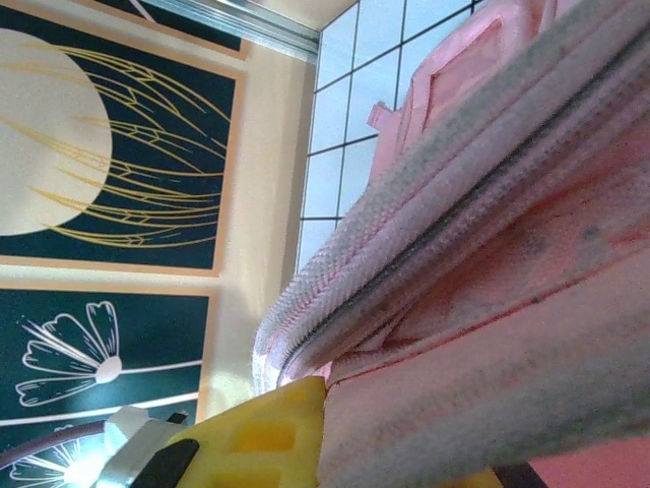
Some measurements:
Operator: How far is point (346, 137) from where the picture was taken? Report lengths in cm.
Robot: 54.2
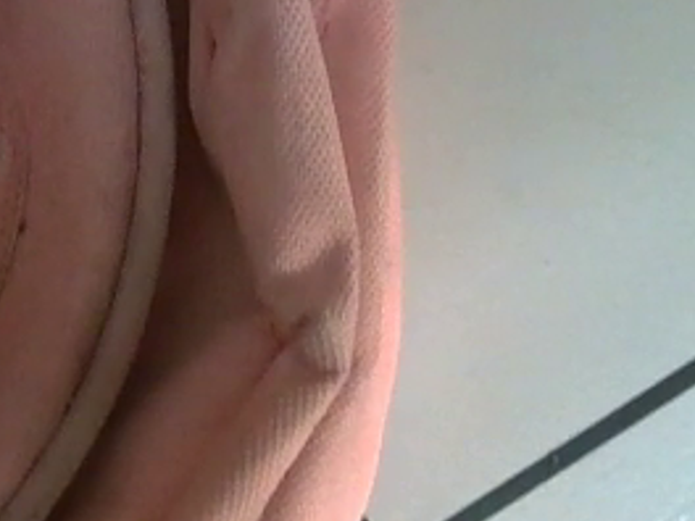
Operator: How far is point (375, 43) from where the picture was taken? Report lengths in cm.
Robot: 15.8
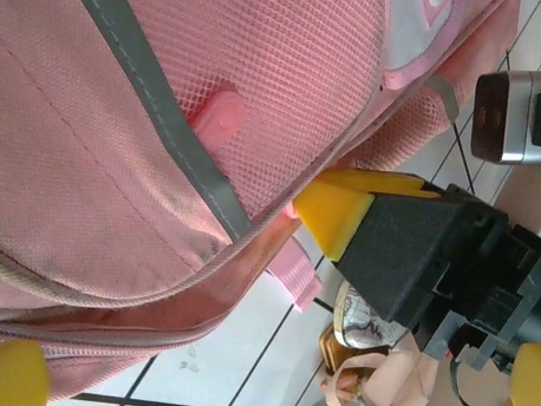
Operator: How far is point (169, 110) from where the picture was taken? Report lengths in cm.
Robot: 11.9
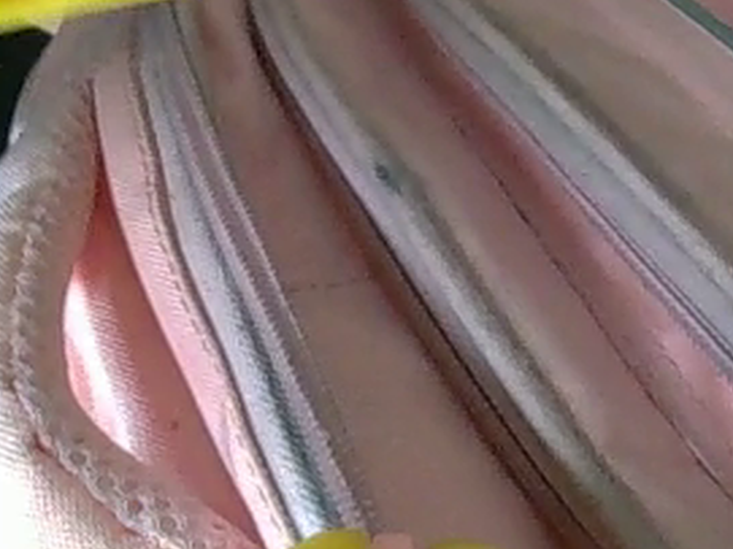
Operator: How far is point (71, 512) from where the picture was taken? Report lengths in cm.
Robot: 13.9
